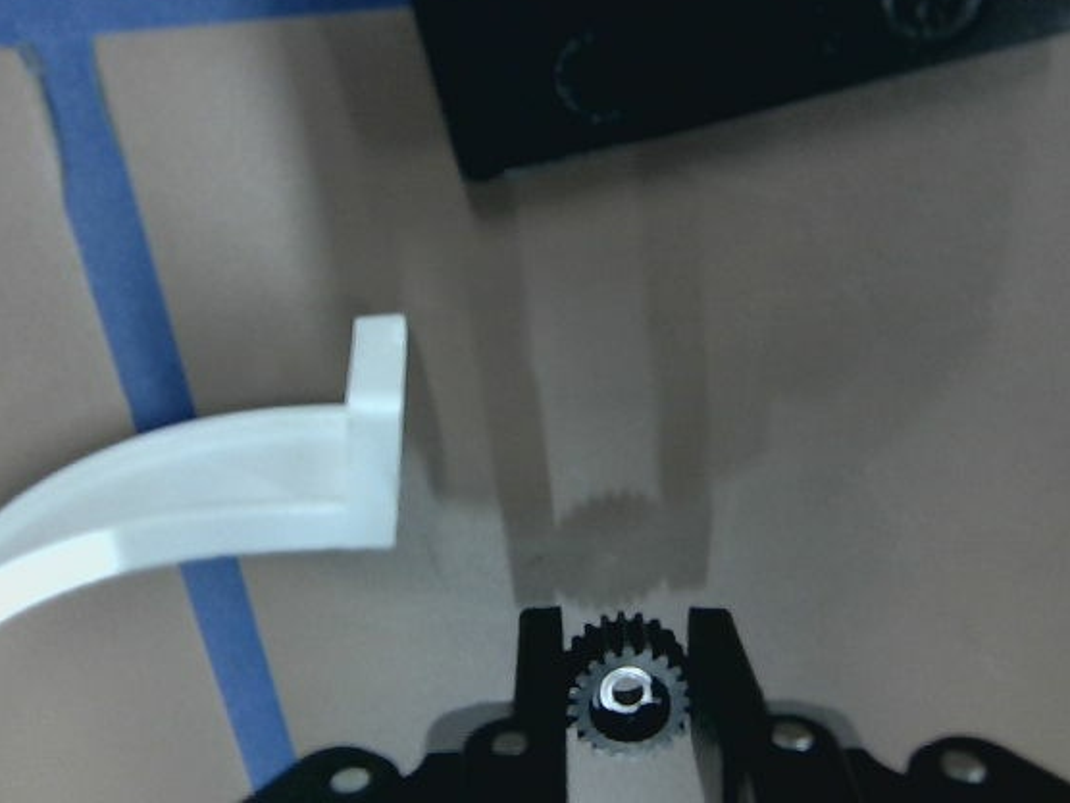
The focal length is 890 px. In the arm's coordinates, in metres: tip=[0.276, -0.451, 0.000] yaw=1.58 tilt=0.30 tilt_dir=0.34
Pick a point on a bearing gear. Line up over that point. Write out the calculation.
Bearing gear: at (630, 682)
Where the gripper would land: (624, 664)
Error right in the picture ≈ -0.001 m
Error up in the picture ≈ 0.003 m
Picture right, in the arm's axes = (cos(yaw), sin(yaw)) = (cos(1.58), sin(1.58)) = (-0.009, 1.000)
Picture up, in the arm's axes = (-sin(yaw), cos(yaw)) = (-1.000, -0.009)
Move = error right × picture right + error up × picture up = -0.001 × (-0.009, 1.000) + 0.003 × (-1.000, -0.009) = (-0.003, -0.001) m
Target = tip + move = (0.276, -0.451) + (-0.003, -0.001) = (0.273, -0.452) m
Distance to move = √((-0.003)² + (-0.001)²) = 0.003 m
Already lined up (within 0.02 m)? 0.003 < 0.02, so yes
